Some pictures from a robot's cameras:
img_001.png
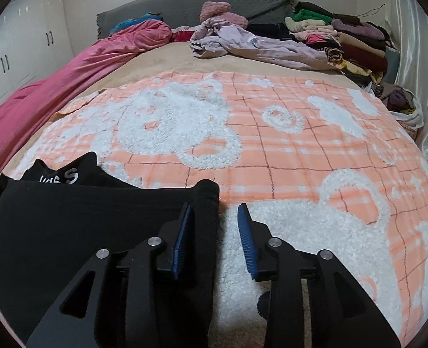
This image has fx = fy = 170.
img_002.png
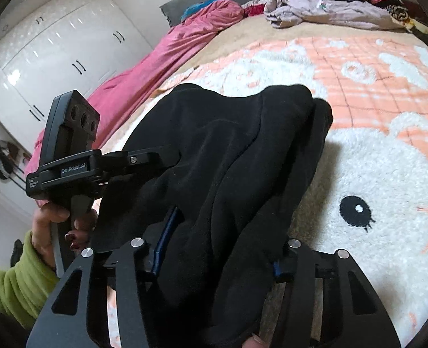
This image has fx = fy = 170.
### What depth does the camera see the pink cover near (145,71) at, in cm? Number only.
63.6

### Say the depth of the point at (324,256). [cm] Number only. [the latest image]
6.8

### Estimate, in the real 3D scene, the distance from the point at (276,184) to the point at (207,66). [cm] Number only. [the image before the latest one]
44.2

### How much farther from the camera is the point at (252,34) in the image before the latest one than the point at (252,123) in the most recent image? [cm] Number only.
50.2

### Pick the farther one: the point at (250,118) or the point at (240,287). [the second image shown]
point at (250,118)

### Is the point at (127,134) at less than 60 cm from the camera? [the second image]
yep

